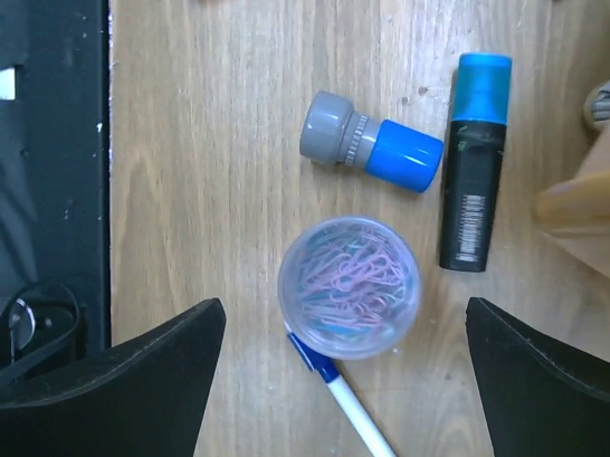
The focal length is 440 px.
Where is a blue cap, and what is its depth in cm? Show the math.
Pixel: (483, 87)
Opposite edges: (479, 121), (485, 53)
Size in pixels = √((485 - 479)² + (121 - 53)²) = 68 px
True size ≈ 3.2 cm
Distance = focal length × true size / size in pixels = 440 × 3.2 / 68 = 20.7 cm
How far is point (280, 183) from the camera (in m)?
0.230
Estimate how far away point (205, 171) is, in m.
0.231
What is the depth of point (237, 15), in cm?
22.5
